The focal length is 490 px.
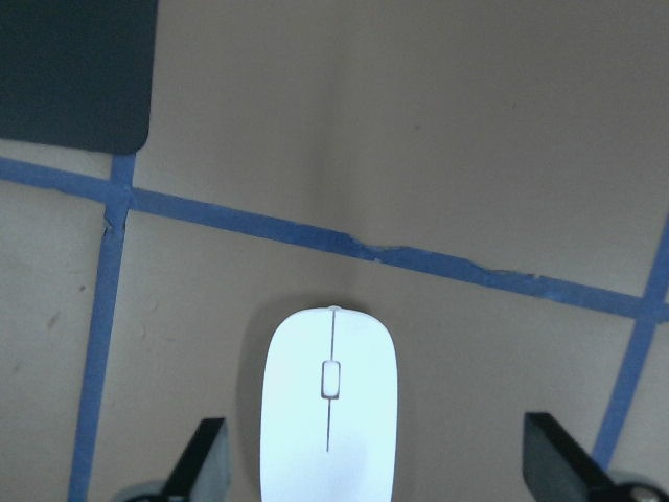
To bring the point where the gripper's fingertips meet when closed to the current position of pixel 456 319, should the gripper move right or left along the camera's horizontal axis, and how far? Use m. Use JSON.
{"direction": "right", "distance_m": 0.042}

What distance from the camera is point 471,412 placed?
22.6 centimetres

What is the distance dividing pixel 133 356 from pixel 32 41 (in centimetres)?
14.3

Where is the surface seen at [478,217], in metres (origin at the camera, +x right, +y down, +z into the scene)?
(0.061, -0.015, 0.211)

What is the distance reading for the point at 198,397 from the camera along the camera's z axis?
0.752ft

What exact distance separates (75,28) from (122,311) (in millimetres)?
122

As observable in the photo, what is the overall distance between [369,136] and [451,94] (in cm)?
3.8

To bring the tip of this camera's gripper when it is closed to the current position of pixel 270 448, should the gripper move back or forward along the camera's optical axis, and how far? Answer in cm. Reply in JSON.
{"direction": "forward", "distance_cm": 4.5}

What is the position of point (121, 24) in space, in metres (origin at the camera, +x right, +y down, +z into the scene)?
(-0.089, -0.094, 0.200)

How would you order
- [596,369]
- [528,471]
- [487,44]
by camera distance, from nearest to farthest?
[528,471] < [487,44] < [596,369]

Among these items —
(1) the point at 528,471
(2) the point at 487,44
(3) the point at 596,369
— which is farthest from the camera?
(3) the point at 596,369

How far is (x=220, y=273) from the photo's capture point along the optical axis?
0.218 meters

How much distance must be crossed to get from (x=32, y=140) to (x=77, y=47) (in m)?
0.045

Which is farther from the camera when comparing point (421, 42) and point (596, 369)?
point (596, 369)

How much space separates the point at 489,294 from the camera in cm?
21.6

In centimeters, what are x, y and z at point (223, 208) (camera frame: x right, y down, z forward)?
(-5.0, -1.9, 21.3)

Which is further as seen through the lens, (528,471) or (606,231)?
(606,231)

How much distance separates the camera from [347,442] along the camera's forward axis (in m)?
0.204

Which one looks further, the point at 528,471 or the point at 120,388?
the point at 120,388

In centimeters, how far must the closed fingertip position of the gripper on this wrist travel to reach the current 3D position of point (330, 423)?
4.7

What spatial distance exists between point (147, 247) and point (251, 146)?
0.065m

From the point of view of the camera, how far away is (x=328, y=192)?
8.29 inches

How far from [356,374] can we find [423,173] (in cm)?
9.0

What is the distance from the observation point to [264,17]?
19.9cm

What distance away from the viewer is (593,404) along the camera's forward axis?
22.4 cm

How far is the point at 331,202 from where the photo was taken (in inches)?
8.32

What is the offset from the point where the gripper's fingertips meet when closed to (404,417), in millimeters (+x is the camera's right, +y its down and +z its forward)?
(20, 20, 67)
